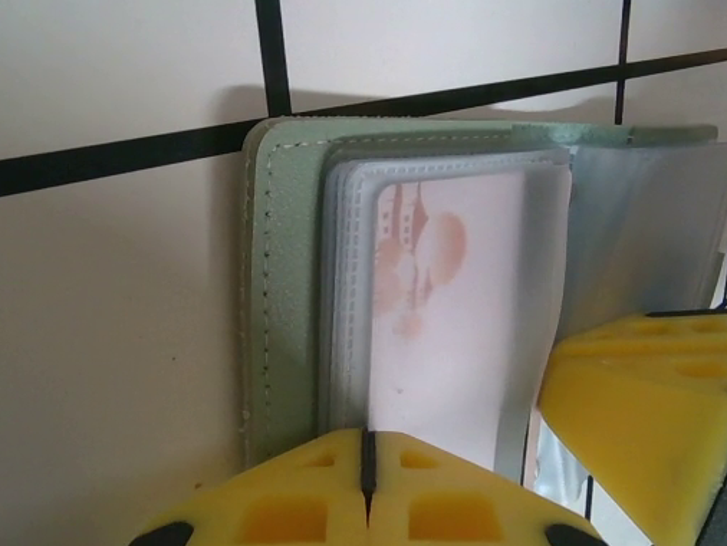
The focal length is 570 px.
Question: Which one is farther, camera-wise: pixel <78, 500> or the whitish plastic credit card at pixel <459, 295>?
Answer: The whitish plastic credit card at pixel <459, 295>.

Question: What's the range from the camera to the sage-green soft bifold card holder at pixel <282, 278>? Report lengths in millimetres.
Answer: 82 mm.

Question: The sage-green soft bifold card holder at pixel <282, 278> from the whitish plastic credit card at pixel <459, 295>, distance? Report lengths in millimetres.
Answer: 33 mm.

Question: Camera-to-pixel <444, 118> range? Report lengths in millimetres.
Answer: 104 mm.

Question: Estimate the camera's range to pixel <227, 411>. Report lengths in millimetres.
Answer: 89 mm.

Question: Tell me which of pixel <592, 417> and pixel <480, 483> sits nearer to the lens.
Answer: Pixel <480, 483>.

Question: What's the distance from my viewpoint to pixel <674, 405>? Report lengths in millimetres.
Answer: 107 mm.

